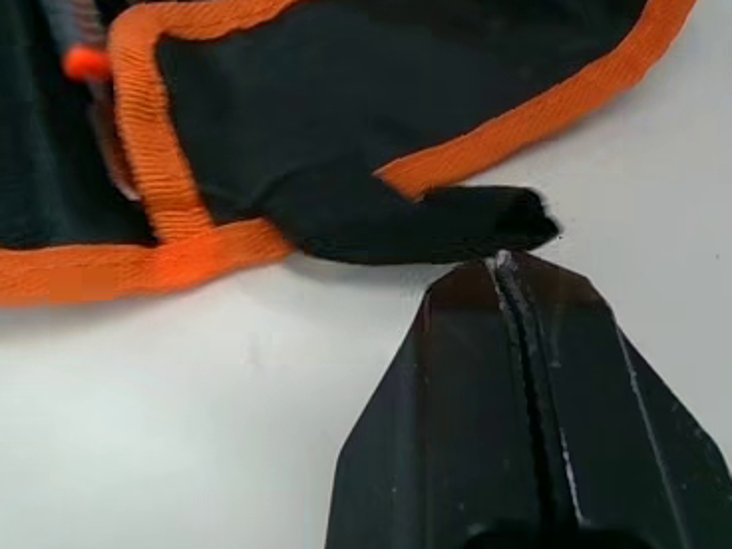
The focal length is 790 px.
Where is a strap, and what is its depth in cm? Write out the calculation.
Position in the image: (426, 217)
Edges: (264, 199), (543, 242)
Apparent size = sqrt((543 - 264)^2 + (242 - 199)^2) = 282 px
Real size ≈ 5.2 cm
Depth = focal length * real size / apparent size = 790 * 5.2 / 282 = 14.6 cm
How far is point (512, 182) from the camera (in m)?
0.157
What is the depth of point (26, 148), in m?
0.151
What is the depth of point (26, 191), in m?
0.144
